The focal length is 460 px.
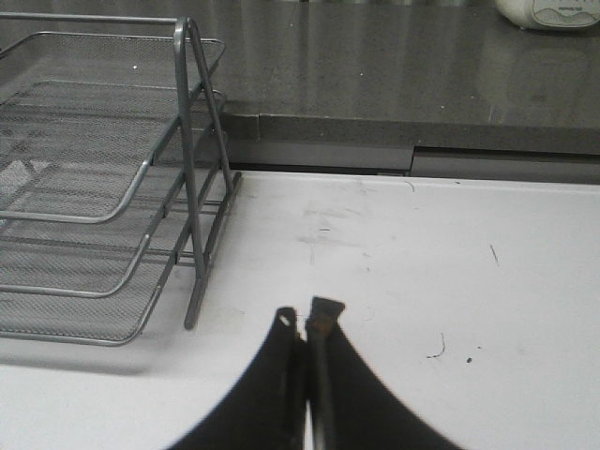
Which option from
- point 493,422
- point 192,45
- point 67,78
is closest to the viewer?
point 493,422

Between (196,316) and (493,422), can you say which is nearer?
(493,422)

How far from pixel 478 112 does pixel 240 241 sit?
37.5cm

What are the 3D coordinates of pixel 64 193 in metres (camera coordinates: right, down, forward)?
(-0.193, -0.017, 0.386)

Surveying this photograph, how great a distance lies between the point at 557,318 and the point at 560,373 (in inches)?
2.75

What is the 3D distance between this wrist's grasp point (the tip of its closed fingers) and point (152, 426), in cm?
33.3

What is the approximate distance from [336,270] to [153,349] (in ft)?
0.70

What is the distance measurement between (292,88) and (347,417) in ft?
2.23

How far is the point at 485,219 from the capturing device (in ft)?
2.00

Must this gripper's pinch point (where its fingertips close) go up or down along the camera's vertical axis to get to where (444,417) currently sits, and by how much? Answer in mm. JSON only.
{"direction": "down", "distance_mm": 141}

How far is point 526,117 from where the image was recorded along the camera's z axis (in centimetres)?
63.5

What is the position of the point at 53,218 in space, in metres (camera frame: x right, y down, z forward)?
(-0.188, 0.004, 0.359)

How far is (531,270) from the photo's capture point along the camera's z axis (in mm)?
537

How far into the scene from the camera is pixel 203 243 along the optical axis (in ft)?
1.82

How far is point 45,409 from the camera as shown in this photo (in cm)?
40.0

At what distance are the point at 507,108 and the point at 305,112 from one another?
28.7cm

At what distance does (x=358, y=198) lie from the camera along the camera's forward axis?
2.117ft

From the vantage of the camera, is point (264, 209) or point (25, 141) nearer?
point (25, 141)

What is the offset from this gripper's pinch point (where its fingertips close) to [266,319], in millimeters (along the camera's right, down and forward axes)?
(-35, 77, 364)

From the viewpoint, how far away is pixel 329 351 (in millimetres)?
88

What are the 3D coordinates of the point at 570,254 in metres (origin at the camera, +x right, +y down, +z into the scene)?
(0.328, 0.048, 0.559)

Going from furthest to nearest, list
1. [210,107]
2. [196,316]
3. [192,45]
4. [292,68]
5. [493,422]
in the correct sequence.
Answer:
[292,68]
[210,107]
[196,316]
[192,45]
[493,422]

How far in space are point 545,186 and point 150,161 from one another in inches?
22.09

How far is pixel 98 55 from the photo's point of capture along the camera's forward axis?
61.3 cm

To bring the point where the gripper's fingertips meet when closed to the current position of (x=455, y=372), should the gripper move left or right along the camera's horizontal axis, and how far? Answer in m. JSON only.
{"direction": "right", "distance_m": 0.144}

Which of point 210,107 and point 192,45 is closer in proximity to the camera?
point 192,45

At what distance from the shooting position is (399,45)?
0.87 metres
